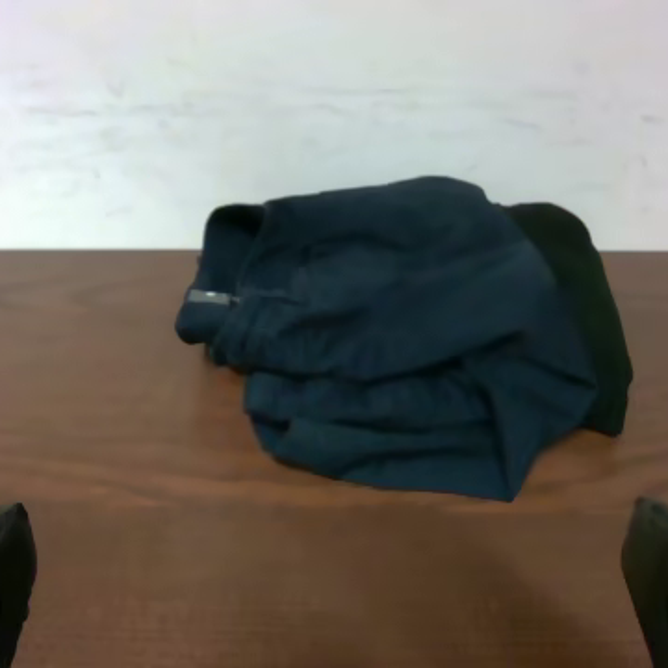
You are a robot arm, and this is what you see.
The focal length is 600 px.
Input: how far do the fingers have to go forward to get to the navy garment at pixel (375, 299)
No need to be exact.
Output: Roughly 30cm.
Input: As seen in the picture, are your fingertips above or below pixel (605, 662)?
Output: Above.
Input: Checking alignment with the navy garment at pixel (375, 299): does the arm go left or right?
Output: Right.
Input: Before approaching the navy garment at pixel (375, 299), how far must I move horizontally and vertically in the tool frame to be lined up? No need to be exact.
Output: 3cm to the right, 7cm down.
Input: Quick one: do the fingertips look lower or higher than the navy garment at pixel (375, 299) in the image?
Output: Lower.
